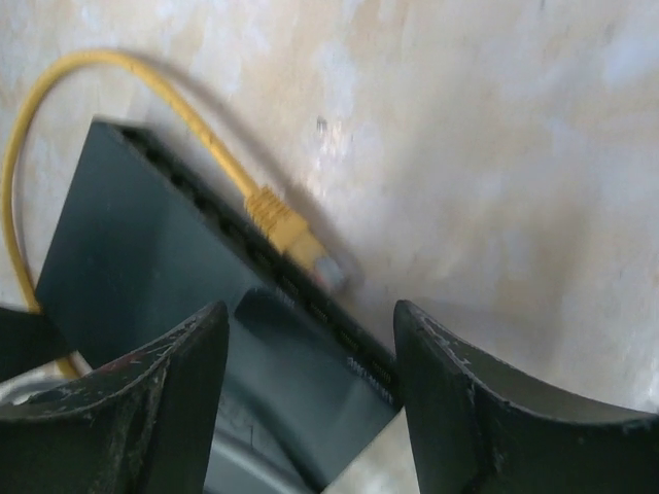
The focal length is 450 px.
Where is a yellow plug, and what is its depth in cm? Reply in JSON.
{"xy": [282, 225], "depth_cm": 15.2}
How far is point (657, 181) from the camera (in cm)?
11.2
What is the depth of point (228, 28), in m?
0.17
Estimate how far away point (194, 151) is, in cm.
18.4
